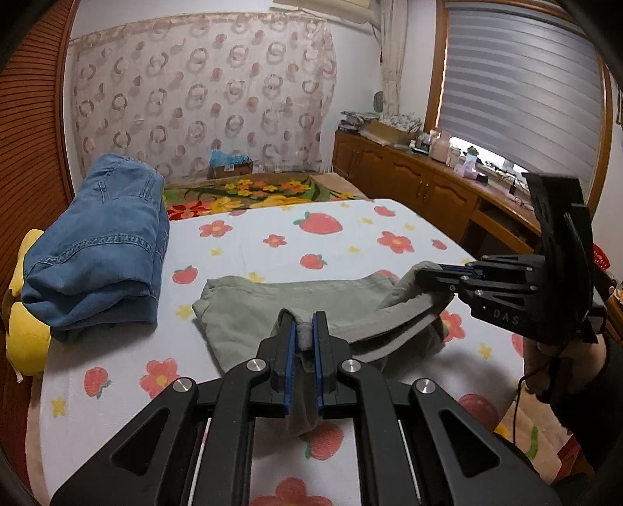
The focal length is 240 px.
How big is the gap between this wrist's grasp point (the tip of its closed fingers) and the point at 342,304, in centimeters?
11.9

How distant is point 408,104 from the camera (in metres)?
1.656

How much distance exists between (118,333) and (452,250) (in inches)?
20.75

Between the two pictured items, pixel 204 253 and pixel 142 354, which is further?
pixel 204 253

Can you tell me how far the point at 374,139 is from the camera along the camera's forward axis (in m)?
1.692

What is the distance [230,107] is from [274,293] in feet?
6.173

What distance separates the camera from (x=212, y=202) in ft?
3.318

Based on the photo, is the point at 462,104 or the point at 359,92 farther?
the point at 359,92

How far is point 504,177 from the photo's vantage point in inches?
44.64

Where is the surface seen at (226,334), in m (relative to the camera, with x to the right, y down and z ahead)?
(-0.068, 0.063, 0.196)

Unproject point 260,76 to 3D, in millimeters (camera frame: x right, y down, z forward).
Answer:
(-354, -1478, 1470)

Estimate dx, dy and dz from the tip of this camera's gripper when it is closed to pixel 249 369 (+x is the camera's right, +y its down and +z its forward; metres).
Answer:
(-0.018, 0.001, -0.057)

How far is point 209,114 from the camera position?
151.1 cm

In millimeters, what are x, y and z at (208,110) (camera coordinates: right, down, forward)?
(-748, -1171, 1486)

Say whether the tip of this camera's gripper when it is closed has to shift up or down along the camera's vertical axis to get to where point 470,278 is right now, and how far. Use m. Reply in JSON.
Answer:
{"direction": "up", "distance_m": 0.023}

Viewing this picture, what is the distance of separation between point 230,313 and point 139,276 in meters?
0.092

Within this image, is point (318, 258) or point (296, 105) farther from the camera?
point (296, 105)

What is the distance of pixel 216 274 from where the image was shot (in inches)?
11.07

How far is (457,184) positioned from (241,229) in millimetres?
1349

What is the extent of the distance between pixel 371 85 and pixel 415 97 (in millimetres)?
508

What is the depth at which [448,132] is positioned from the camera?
1.399 m

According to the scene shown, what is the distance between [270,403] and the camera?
64mm

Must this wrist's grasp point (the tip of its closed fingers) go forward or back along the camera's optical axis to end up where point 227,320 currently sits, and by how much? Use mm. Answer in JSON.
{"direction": "forward", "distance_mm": 78}

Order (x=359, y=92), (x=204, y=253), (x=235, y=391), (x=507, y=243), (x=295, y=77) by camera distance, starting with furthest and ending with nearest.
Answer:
(x=359, y=92) → (x=295, y=77) → (x=507, y=243) → (x=204, y=253) → (x=235, y=391)

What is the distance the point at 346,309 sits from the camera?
23.5cm

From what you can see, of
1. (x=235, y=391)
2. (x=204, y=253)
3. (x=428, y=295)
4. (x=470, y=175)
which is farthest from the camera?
(x=470, y=175)

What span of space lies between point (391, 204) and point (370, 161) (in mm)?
1471
